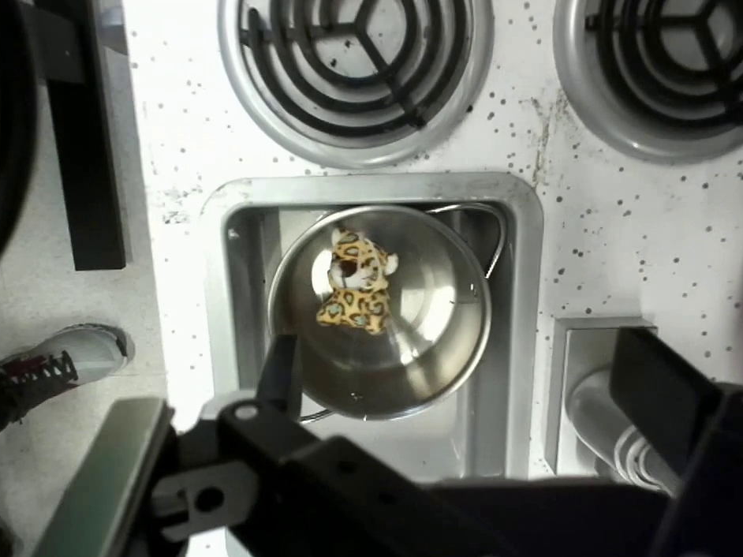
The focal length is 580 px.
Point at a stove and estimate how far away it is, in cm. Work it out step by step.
Location: (357, 73)
Opposite edges: (231, 84), (482, 84)
Span in pixels = 482 - 231 = 251 px
True span ~ 12.0 cm
Distance = focal length * true span / span in pixels = 580 * 12.0 / 251 = 27.7 cm
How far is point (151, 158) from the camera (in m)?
0.294
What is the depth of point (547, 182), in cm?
30.1
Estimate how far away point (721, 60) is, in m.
0.280
